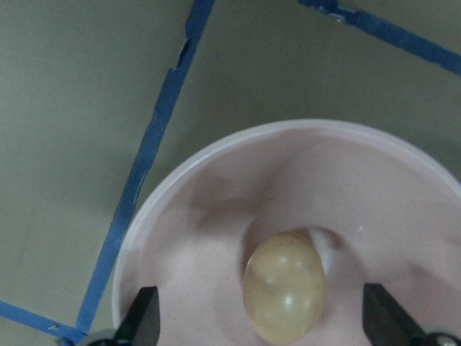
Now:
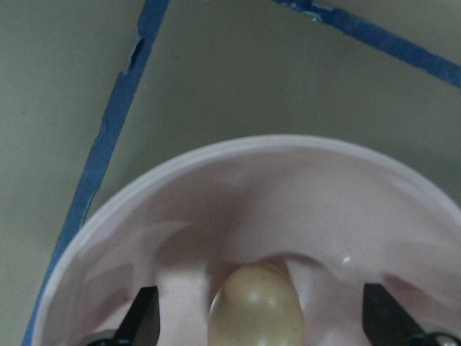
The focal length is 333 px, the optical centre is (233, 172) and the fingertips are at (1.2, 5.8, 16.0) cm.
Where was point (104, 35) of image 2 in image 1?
[157, 37]
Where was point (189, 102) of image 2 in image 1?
[228, 93]
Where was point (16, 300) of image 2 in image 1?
[80, 261]
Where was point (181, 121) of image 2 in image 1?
[221, 109]
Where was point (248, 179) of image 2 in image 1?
[279, 160]
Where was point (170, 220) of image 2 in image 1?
[210, 195]
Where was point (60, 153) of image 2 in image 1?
[118, 137]
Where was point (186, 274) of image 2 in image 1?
[224, 242]
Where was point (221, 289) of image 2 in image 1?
[252, 257]
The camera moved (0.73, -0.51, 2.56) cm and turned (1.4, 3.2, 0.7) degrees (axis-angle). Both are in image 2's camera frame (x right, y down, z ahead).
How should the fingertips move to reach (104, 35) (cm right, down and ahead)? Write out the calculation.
Same point in image 1: (157, 37)
Lens distortion: small
Corrected for the turn = (157, 37) rotated by (-1.4, -3.2, -0.7) degrees = (136, 46)
Shift in x = 136 − 104 = 32 px
Pixels from centre = 136 − 233 = -97 px
Depth = (focal length × move right − pixels from centre × move ahead) ÷ shift = (333 × 0.73 − (-97) × 2.56) ÷ 32 = (243.09 − (-248.32)) ÷ 32 = 491.41 ÷ 32 = 15.4 cm
Right of the camera = (x − centre x) × depth ÷ focal length = (104 − 233) × 15.4 ÷ 333 = -6.0 cm
Down from the camera = (y − centre y) × depth ÷ focal length = (35 − 172) × 15.4 ÷ 333 = -6.3 cm
From the fingertips = (right, down, depth) − fingertips = (-6.0, -6.3, 15.4) − (1.2, 5.8, 16.0) = (-7.2, -12.1, -0.6) cm
Between the fingers? no
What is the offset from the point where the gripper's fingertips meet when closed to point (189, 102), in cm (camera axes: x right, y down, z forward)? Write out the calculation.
Same point in image 1: (228, 93)
Lens distortion: small
Corrected for the turn = (228, 93) rotated by (-1.4, -3.2, -0.7) degrees = (209, 102)
Shift in x = 209 − 189 = 20 px
Pixels from centre = 209 − 233 = -24 px
Depth = (focal length × move right − pixels from centre × move ahead) ÷ shift = (333 × 0.73 − (-24) × 2.56) ÷ 20 = (243.09 − (-61.44)) ÷ 20 = 304.53 ÷ 20 = 15.2 cm
Right of the camera = (x − centre x) × depth ÷ focal length = (189 − 233) × 15.2 ÷ 333 = -2.0 cm
Down from the camera = (y − centre y) × depth ÷ focal length = (102 − 172) × 15.2 ÷ 333 = -3.2 cm
From the fingertips = (right, down, depth) − fingertips = (-2.0, -3.2, 15.2) − (1.2, 5.8, 16.0) = (-3.2, -9.0, -0.8) cm
Between the fingers? no
